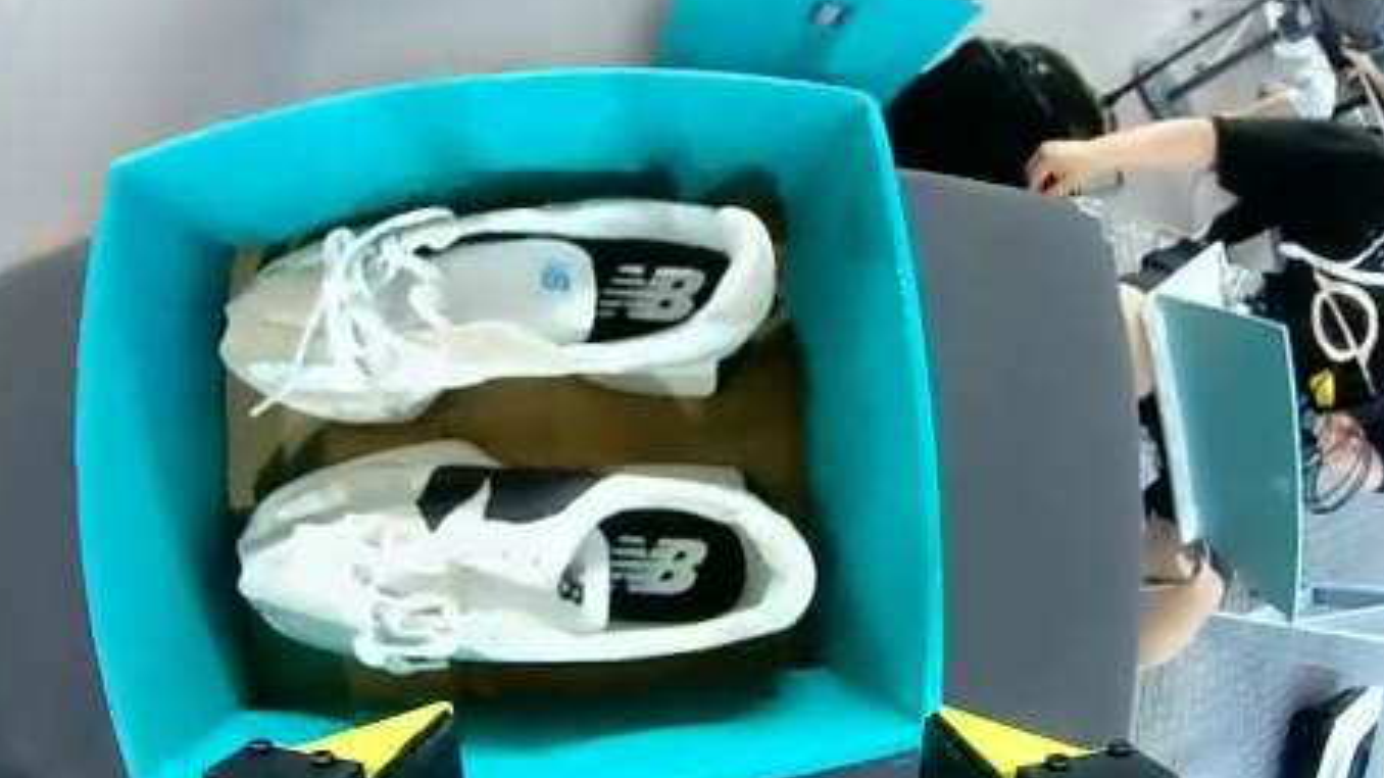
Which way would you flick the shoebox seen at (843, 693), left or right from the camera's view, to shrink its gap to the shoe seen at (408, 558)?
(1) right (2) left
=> (2) left
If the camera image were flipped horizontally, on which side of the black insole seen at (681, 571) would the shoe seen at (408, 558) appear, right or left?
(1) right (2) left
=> (1) right
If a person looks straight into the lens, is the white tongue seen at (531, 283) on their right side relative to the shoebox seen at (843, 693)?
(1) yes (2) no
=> (1) yes
